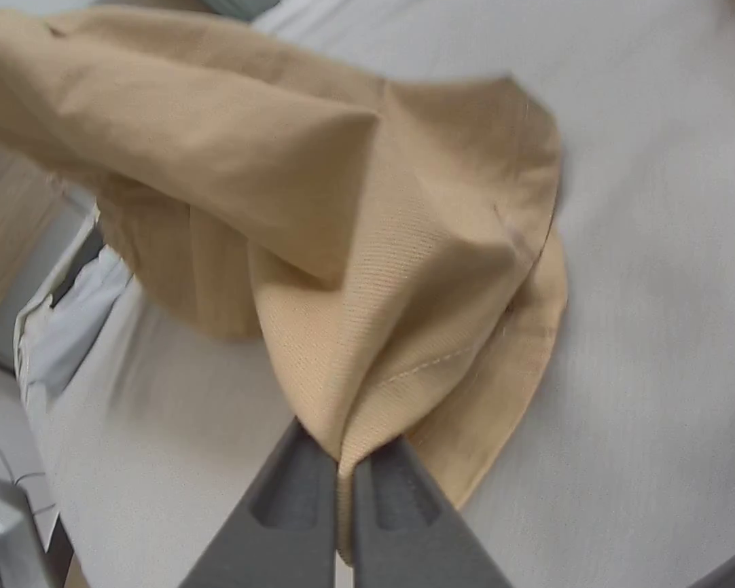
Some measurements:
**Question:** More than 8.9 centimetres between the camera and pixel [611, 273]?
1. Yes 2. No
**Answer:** 1

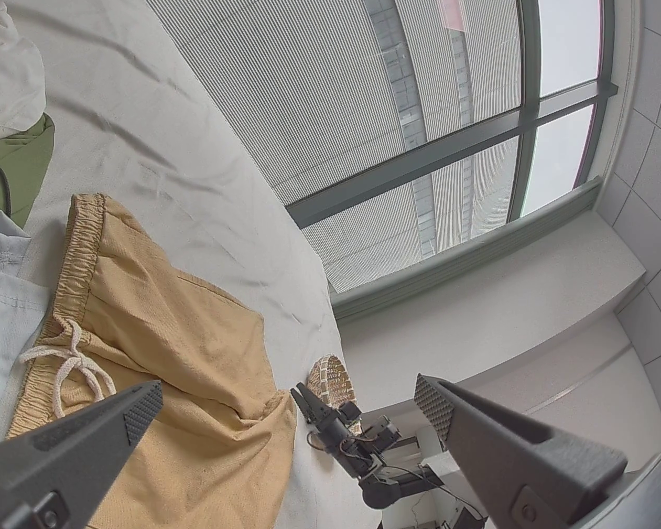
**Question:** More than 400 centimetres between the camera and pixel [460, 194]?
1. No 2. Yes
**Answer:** 1

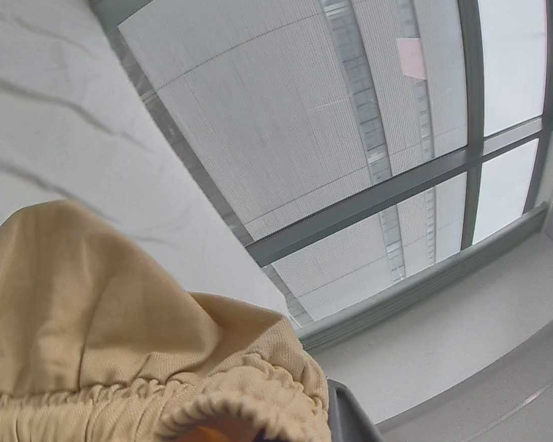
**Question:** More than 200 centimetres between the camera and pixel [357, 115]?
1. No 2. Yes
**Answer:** 1

